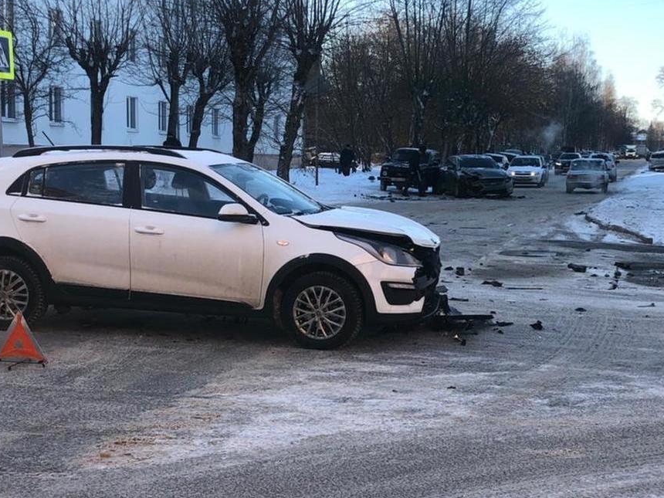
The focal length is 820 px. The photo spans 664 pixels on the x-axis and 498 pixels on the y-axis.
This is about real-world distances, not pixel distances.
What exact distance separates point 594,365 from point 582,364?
0.31 feet

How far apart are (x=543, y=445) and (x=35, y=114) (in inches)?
1387

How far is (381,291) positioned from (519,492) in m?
2.89

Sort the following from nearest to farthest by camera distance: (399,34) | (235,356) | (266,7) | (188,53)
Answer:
(235,356)
(266,7)
(188,53)
(399,34)

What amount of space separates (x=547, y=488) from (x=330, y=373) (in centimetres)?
242

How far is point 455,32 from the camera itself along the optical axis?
1680 inches

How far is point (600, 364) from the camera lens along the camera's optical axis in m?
6.55

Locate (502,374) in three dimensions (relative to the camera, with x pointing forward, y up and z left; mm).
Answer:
(6267, -959, -1305)

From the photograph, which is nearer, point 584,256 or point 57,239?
point 57,239

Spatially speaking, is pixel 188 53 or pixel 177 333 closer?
pixel 177 333

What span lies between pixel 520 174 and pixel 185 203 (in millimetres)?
37328

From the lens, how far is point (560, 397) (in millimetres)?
5647

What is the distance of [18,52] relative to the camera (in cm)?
3044

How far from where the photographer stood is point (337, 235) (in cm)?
685

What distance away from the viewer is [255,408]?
540 centimetres

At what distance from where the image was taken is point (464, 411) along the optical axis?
535 cm

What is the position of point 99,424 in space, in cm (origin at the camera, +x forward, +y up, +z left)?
(511, -108, 143)

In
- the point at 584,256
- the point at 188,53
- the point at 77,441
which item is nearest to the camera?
the point at 77,441

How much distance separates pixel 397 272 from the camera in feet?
22.2

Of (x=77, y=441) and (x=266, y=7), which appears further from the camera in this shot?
(x=266, y=7)

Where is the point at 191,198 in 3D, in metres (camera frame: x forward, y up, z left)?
(7.17, 0.43, 1.21)

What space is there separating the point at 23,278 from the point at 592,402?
495 centimetres

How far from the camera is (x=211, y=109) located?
4292cm
